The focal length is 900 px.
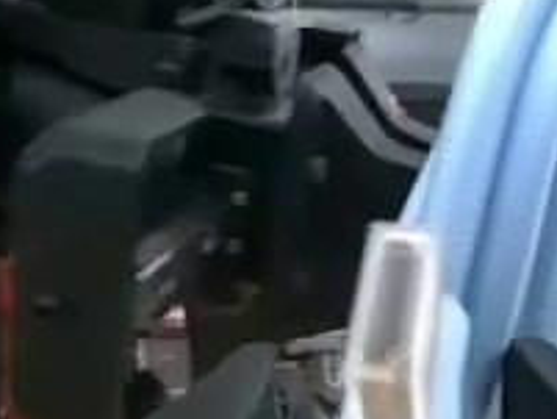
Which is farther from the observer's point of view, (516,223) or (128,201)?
(128,201)

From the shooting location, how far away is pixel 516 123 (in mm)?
102

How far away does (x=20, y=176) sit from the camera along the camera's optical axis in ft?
0.435

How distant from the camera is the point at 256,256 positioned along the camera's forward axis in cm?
18.5

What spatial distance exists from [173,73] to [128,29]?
15 millimetres

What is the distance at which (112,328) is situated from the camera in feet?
0.433

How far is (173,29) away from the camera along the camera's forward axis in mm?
202

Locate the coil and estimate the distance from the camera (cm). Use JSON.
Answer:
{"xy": [533, 190], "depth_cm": 10.0}

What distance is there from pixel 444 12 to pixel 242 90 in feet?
16.547

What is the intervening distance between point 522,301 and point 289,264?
8.8 cm

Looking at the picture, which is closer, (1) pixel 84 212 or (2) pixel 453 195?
(2) pixel 453 195

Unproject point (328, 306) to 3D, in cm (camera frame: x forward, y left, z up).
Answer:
(19.7, -1.1, -2.1)

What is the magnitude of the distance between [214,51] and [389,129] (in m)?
0.046

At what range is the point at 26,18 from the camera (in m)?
0.198

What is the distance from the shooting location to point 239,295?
19.0cm

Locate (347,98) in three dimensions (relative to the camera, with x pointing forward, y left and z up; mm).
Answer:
(198, -15, 24)

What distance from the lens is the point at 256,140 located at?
179mm
